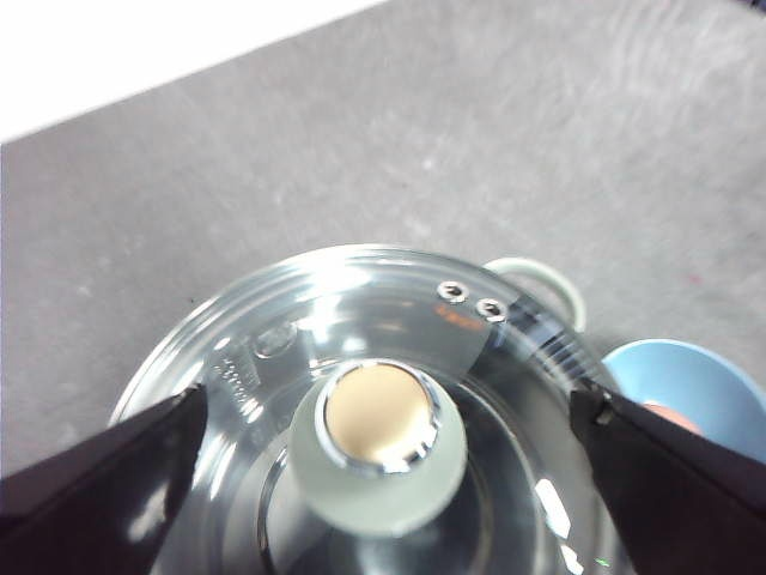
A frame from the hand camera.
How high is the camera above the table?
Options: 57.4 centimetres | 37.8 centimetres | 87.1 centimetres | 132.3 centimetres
37.8 centimetres
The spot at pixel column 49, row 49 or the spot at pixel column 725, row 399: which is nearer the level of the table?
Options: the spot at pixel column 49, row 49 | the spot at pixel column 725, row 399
the spot at pixel column 725, row 399
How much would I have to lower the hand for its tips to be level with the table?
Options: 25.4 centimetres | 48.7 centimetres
25.4 centimetres
